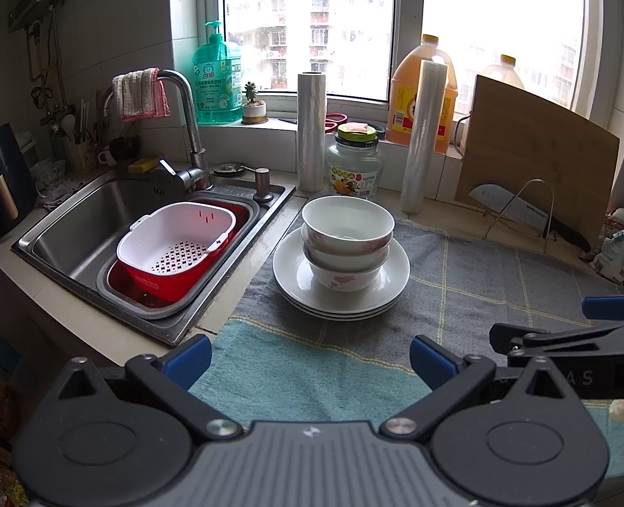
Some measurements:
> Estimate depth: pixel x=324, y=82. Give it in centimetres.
51 centimetres.
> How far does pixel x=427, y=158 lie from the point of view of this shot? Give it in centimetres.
52 centimetres.
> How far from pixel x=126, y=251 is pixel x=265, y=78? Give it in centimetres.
58 centimetres.
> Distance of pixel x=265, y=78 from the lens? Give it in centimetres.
74 centimetres.
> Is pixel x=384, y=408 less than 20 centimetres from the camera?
No.
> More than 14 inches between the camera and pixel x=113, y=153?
Yes.
